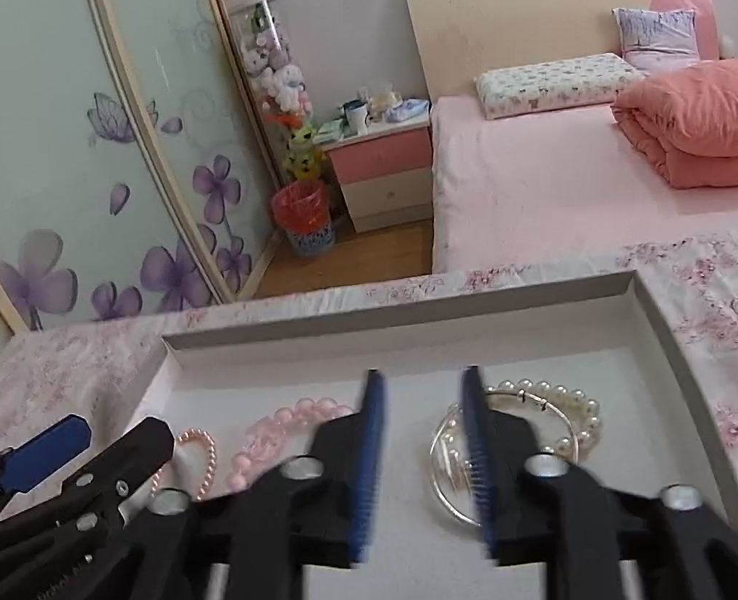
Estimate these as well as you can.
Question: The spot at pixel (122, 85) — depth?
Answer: 4.0 feet.

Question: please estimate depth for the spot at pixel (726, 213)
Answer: Close to 2.4 feet.

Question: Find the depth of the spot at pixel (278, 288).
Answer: 6.2 feet, roughly.

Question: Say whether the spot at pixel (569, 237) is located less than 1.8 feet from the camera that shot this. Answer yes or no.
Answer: No

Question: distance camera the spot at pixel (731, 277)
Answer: Somewhere near 0.7 feet.

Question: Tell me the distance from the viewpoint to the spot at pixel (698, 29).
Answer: It's 4.5 feet away.

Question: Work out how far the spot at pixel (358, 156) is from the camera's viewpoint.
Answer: I'd estimate 6.0 feet.

